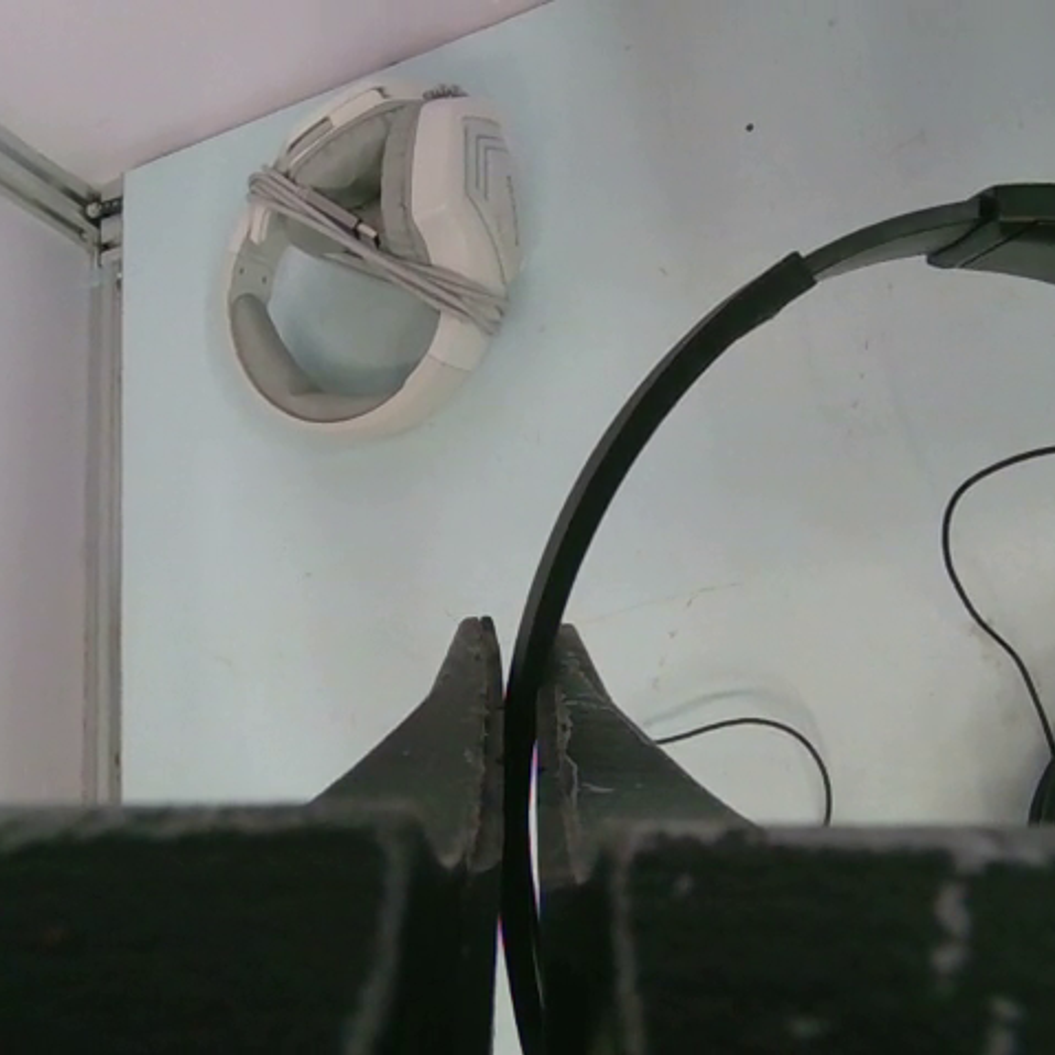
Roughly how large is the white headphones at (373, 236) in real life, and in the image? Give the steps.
Actual size ~ 19.1 cm
Edges: (373, 84), (373, 434)
Apparent size = 434 - 84 = 350 px
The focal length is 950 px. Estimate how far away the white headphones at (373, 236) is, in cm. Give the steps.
Distance from the camera = focal length * actual size / apparent size = 950 * 19.1 / 350 = 51.8 cm
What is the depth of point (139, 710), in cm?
58.9
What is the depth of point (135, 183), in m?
0.70
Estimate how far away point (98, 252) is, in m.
0.74
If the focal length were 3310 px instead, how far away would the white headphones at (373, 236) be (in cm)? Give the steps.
Distance from the camera = focal length * actual size / apparent size = 3310 * 19.1 / 350 = 180.6 cm
